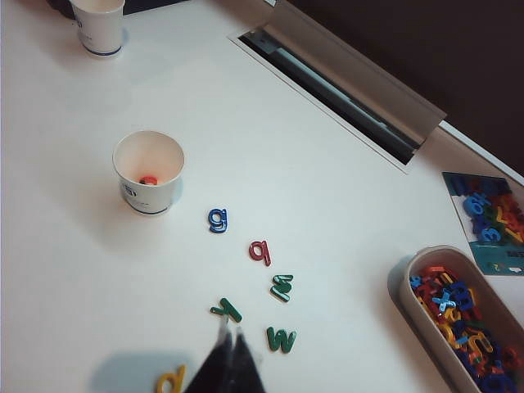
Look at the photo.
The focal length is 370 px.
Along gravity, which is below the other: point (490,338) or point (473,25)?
Point (490,338)

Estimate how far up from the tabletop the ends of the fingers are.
31.0cm

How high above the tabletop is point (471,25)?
17.3cm

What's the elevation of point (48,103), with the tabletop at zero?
0.0cm

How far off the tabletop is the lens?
40.9cm

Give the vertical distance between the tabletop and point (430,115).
4.0cm

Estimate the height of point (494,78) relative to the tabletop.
12.8cm

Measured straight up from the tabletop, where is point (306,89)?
0.0cm

